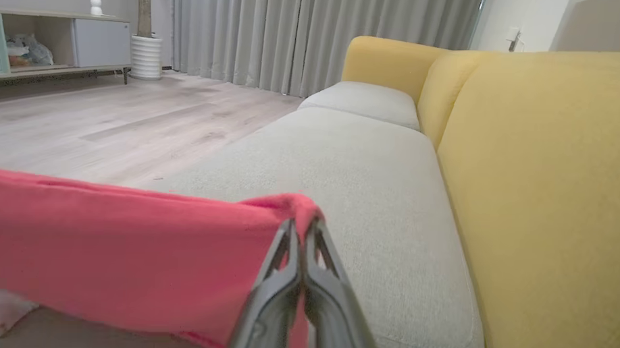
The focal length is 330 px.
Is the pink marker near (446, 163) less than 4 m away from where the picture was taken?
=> not visible
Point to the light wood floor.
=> (89, 121)
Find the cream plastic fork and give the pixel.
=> not in the image
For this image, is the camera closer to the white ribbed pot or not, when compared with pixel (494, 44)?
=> no
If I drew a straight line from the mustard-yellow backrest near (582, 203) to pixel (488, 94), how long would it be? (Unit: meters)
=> 0.56
